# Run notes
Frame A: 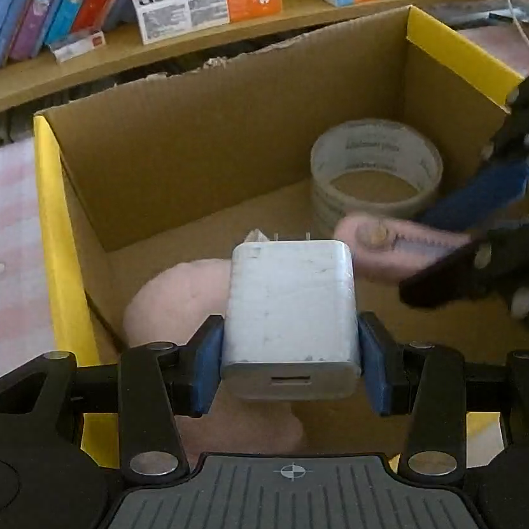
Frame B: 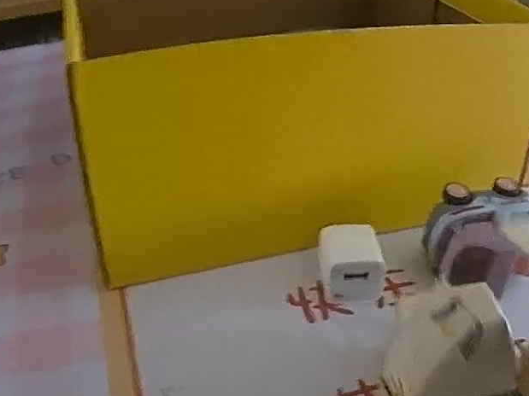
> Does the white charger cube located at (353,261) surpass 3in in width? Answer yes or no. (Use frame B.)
No.
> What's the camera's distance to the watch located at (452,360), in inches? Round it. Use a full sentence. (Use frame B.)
The watch located at (452,360) is at a depth of 8in.
